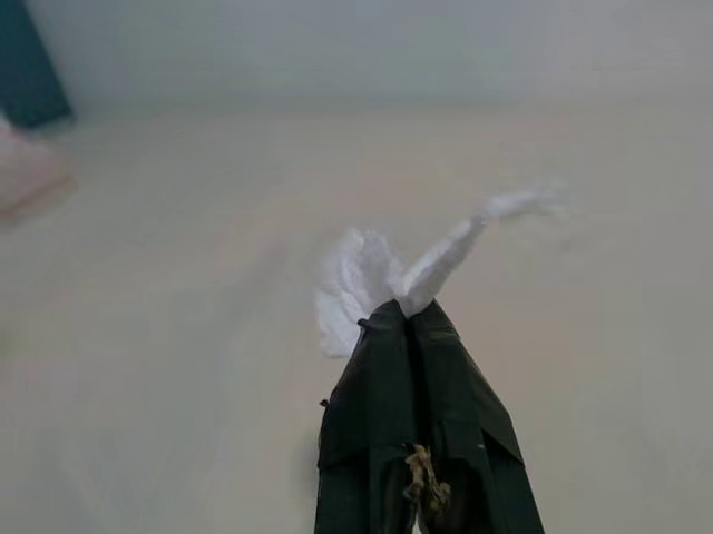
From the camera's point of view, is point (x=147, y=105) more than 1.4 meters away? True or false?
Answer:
false
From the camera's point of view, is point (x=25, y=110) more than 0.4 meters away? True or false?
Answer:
true
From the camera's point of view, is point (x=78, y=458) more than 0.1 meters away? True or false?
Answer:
true
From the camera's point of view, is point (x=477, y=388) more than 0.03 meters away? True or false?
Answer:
true
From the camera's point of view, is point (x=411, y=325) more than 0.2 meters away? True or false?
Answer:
false
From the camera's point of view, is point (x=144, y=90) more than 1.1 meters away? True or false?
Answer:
false
